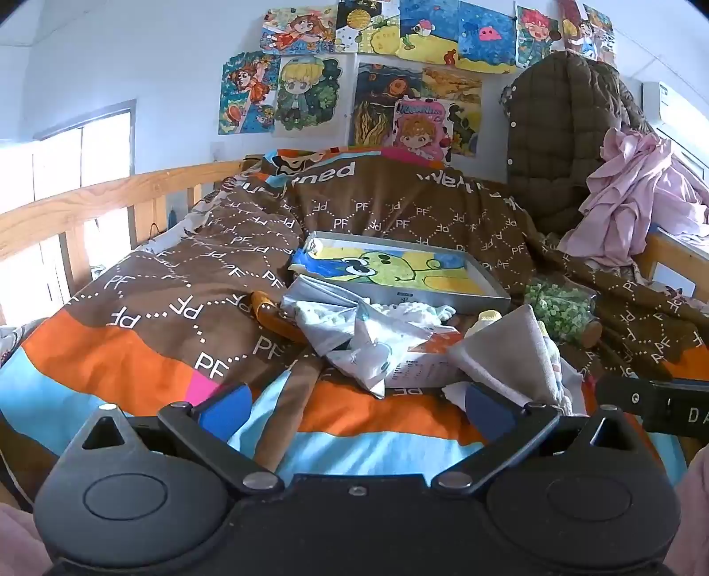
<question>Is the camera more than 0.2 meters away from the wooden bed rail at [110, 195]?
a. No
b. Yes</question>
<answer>b. Yes</answer>
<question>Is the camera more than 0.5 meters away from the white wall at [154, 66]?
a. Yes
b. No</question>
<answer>a. Yes</answer>
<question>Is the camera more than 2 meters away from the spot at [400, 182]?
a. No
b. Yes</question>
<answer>a. No</answer>
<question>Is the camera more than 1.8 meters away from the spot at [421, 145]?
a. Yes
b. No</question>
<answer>b. No</answer>
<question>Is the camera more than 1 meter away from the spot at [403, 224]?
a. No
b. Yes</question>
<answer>a. No</answer>
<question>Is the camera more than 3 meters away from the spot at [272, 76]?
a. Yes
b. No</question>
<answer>b. No</answer>
